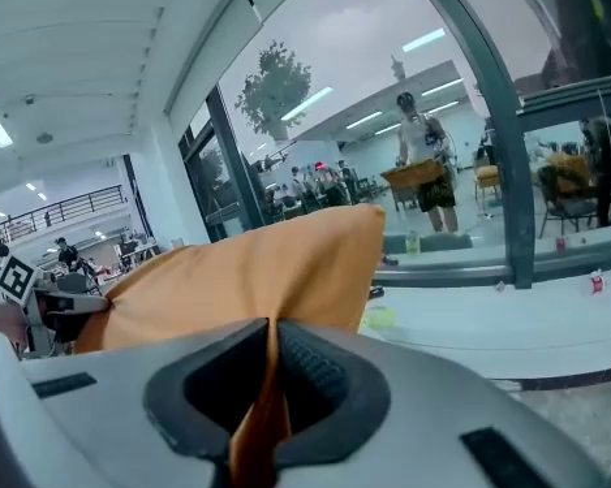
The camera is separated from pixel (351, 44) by 71.0 centimetres.
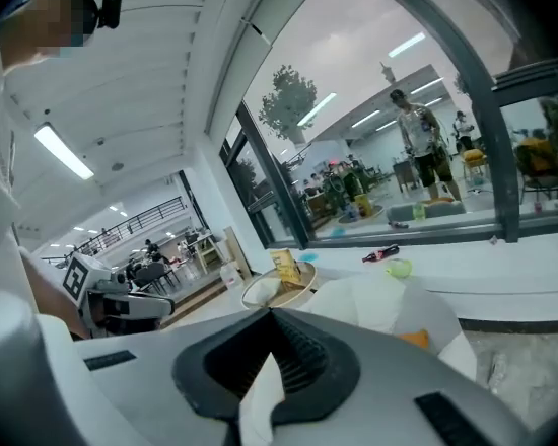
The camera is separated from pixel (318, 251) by 142.6 centimetres.
